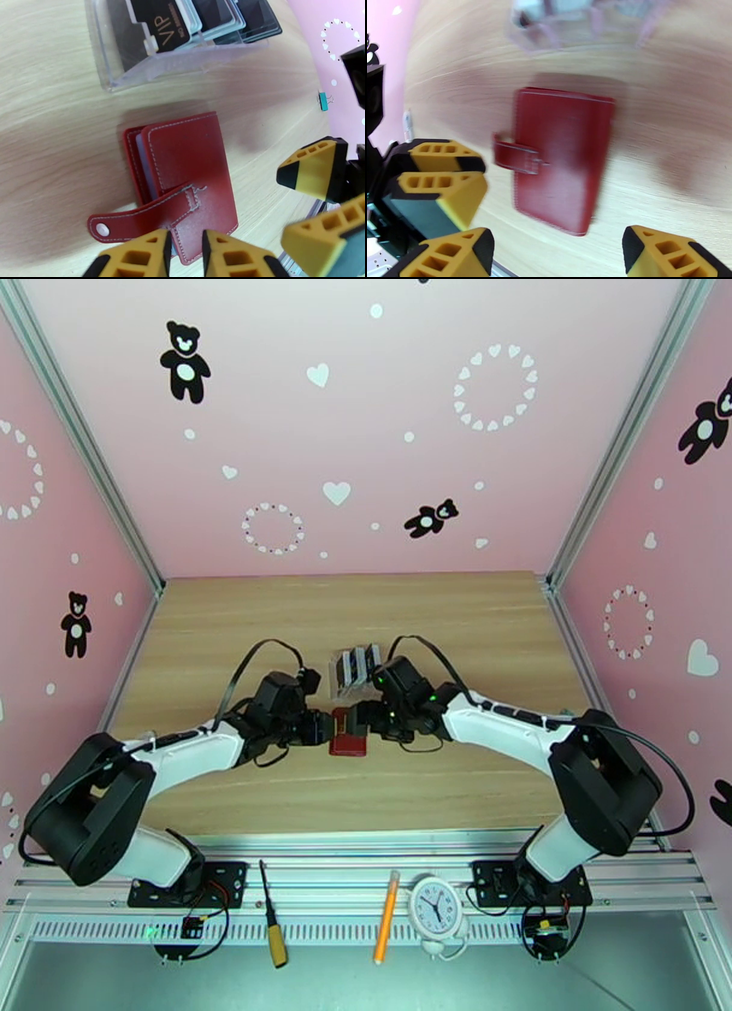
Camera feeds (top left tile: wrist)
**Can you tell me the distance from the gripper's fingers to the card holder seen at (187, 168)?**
5.0 cm.

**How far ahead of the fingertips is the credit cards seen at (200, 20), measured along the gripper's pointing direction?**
6.8 cm.

